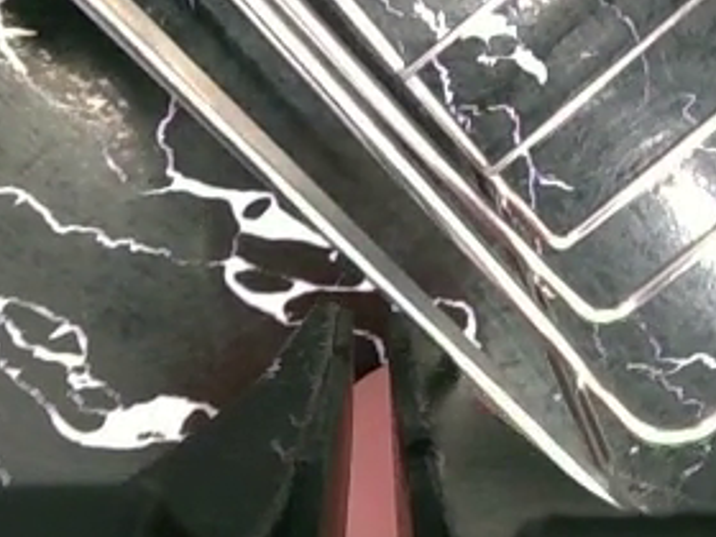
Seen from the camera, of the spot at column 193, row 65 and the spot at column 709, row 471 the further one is the spot at column 709, row 471.
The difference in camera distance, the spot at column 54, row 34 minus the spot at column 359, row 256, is -0.042 m.
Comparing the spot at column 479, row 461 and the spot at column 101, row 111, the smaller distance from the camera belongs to the spot at column 479, row 461.
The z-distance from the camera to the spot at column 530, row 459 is 0.092 m.
